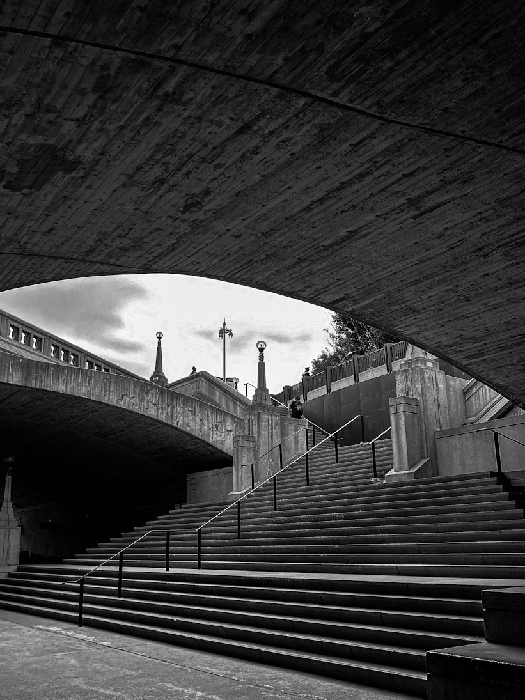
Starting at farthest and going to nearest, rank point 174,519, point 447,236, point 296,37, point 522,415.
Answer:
point 174,519 > point 522,415 > point 447,236 > point 296,37

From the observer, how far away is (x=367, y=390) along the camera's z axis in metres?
23.4

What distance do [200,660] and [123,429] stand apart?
1396 centimetres

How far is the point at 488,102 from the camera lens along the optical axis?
629 centimetres

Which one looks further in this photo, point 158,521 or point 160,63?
point 158,521

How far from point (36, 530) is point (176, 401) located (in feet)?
59.2

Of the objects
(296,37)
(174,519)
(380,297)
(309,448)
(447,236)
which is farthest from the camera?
(309,448)

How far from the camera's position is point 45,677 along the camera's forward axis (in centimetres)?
627

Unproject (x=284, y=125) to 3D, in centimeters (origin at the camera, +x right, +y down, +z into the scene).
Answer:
(23, -231, 655)

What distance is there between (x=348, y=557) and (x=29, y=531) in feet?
94.0

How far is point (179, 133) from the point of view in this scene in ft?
21.4

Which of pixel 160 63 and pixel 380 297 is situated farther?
pixel 380 297

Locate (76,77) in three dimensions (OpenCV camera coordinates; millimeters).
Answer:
(-1646, -2410, 5615)

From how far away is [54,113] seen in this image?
606cm

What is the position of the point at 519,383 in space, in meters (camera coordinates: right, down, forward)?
(5.30, 0.70, 12.94)

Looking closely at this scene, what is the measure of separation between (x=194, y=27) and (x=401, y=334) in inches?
300

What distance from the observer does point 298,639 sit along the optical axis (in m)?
6.76

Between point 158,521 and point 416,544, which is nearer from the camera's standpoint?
point 416,544

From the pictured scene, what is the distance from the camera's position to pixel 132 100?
598 cm

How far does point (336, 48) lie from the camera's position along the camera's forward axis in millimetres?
5524

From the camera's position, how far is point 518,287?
10.00 meters

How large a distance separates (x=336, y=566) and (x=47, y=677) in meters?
4.76

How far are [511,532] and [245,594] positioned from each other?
3966 millimetres
